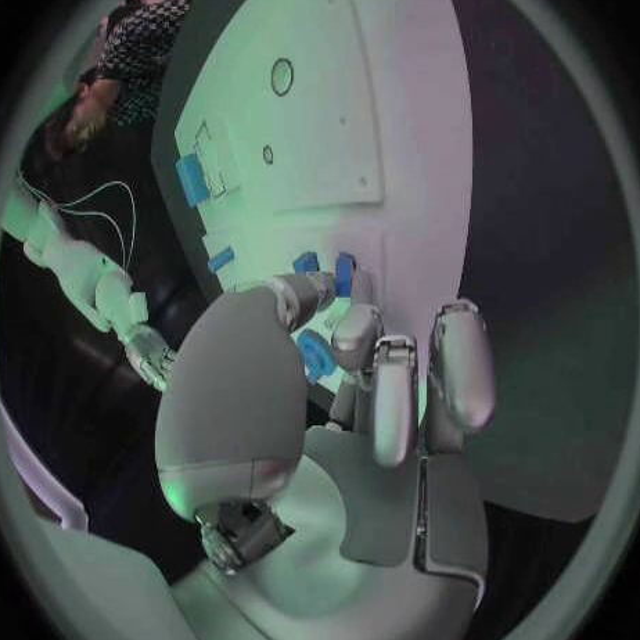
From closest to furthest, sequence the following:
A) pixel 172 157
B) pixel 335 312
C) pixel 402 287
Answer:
pixel 402 287, pixel 335 312, pixel 172 157

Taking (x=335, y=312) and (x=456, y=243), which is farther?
(x=335, y=312)

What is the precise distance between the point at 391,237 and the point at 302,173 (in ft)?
0.234

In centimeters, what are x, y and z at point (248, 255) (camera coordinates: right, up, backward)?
(-9.3, 6.7, -22.9)

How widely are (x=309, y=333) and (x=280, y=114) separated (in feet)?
0.601

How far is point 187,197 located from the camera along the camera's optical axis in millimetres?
205

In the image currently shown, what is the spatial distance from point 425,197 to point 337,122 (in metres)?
0.062

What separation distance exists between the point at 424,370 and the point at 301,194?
15.2 centimetres

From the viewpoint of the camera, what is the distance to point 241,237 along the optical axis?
0.219 metres

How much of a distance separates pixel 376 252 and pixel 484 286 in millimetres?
73

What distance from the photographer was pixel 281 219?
0.534 feet

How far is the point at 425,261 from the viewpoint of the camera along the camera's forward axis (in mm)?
105

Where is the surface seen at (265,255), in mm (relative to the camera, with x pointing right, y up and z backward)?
(-63, 59, -206)

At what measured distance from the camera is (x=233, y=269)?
0.269 meters

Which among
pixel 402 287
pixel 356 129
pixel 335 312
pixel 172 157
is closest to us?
pixel 356 129

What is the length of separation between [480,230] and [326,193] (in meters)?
0.097

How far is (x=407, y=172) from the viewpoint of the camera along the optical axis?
8.6 centimetres

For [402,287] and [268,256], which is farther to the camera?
[268,256]

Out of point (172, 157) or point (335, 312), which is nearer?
point (335, 312)

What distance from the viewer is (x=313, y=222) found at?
0.142 m

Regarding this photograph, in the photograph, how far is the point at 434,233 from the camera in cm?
9.3

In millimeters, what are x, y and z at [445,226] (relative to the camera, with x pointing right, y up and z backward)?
(71, 42, -87)

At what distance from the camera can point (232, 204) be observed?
200 mm
